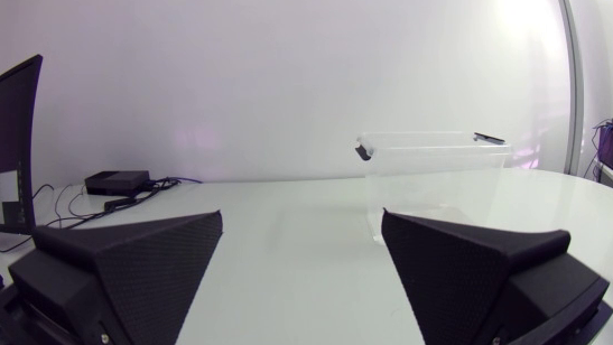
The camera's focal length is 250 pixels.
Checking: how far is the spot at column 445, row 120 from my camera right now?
787 millimetres
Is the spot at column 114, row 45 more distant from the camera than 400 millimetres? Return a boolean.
true
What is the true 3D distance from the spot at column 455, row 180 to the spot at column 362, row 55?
519 millimetres
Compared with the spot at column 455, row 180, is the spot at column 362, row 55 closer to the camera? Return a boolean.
false
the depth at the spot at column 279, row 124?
775 millimetres
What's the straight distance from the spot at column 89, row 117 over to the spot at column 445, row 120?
1371 millimetres
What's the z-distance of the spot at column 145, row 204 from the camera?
612 millimetres
